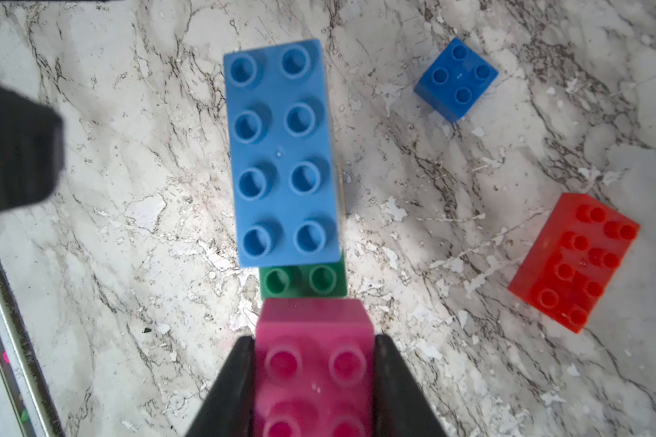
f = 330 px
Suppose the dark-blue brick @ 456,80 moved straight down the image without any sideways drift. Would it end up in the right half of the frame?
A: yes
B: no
A
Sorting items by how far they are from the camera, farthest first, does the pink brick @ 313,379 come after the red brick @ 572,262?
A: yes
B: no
A
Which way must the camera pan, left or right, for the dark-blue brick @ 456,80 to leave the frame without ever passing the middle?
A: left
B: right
A
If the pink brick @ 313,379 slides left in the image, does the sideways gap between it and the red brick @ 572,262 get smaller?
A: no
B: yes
A
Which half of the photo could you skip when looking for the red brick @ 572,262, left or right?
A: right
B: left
B
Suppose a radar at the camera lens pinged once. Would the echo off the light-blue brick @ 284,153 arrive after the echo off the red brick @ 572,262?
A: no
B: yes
A
